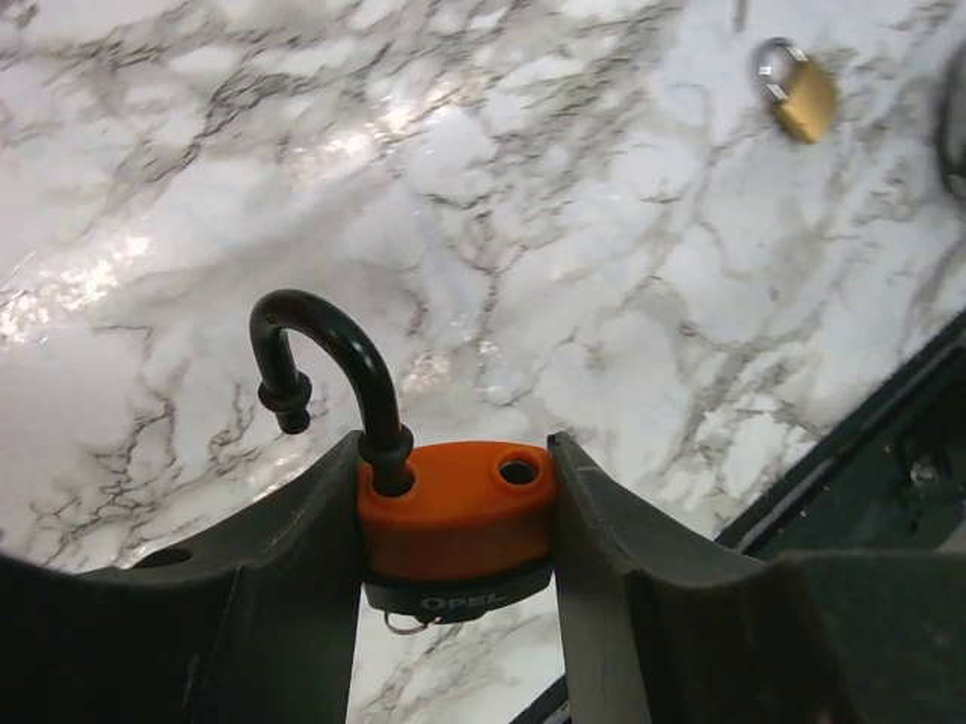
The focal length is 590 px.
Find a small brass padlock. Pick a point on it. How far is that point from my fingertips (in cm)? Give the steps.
Where the fingertips would meet: at (461, 443), depth ~ 14.9 cm
Small brass padlock: at (806, 104), depth ~ 31.8 cm
Ahead = object depth - fingertip depth = 31.8 - 14.9 = 16.9 cm
Right of the fingertips ~ 18.0 cm
Down from the fingertips ~ -16.3 cm
Straight-line distance = sqrt(ahead**2 + right**2 + down**2) = sqrt(16.9**2 + 18.0**2 + (-16.3)**2) = 29.6 cm
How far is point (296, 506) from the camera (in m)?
0.095
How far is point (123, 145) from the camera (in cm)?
19.7
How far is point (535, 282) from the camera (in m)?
0.273
